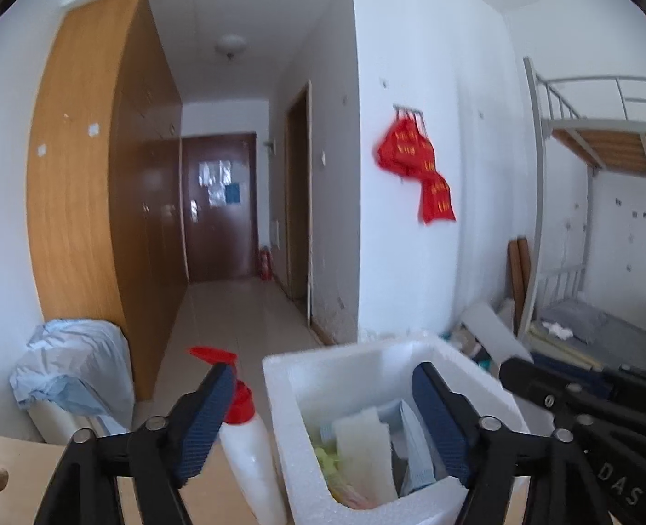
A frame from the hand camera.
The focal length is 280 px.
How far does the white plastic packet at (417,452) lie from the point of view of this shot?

The white plastic packet at (417,452) sits about 17.6 centimetres away.

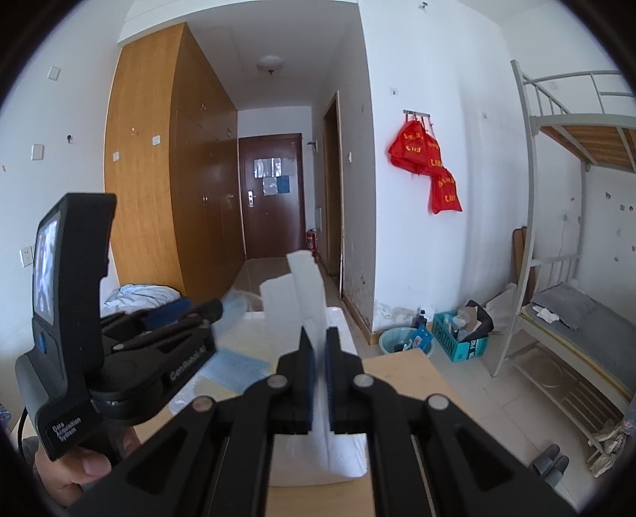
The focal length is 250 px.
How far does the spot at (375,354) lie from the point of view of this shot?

The spot at (375,354) sits about 154.9 centimetres away.

